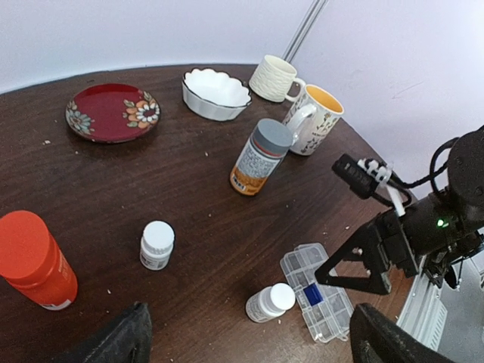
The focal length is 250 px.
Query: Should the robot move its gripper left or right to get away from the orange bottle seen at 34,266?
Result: Right.
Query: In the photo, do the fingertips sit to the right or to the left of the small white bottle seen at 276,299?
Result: Left.
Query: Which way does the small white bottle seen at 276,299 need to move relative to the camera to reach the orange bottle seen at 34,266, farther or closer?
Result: Closer.
